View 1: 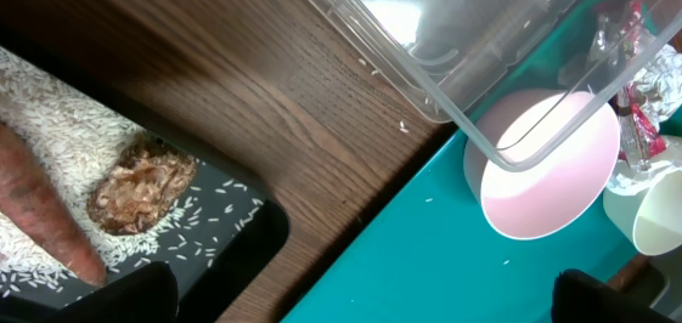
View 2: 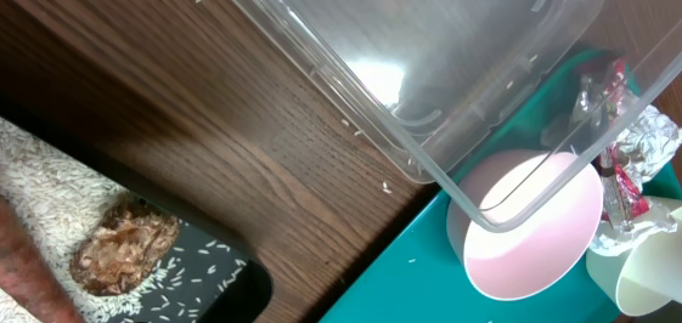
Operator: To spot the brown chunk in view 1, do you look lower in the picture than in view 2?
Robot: no
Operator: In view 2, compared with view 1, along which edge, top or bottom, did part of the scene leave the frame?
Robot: bottom
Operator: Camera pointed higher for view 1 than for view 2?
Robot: no
